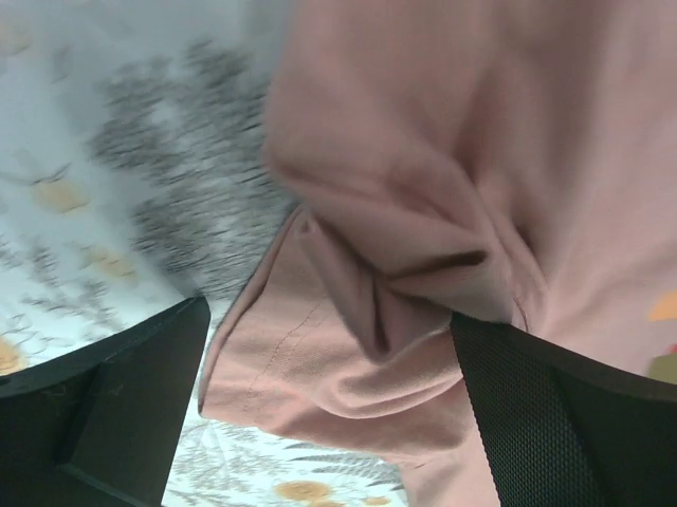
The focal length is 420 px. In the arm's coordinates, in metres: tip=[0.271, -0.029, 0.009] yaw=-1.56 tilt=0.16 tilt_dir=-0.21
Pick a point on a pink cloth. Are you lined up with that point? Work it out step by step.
Pink cloth: at (476, 150)
Going straight down, the gripper lands at: (326, 307)
Offset right in the image: about 0.039 m
Offset up in the image: about 0.064 m
Image right, in the arm's axes = (cos(yaw), sin(yaw)) = (cos(-1.56), sin(-1.56)) = (0.011, -1.000)
Image up, in the arm's axes = (-sin(yaw), cos(yaw)) = (1.000, 0.011)
Move = offset right * image right + offset up * image up = 0.039 * (0.011, -1.000) + 0.064 * (1.000, 0.011) = (0.064, -0.038) m
Goal = tip + move = (0.271, -0.029) + (0.064, -0.038) = (0.335, -0.067) m
Distance to move = sqrt(0.064^2 + (-0.038)^2) = 0.074 m
Lined up (within 0.02 m)? 0.074 >= 0.02, so no
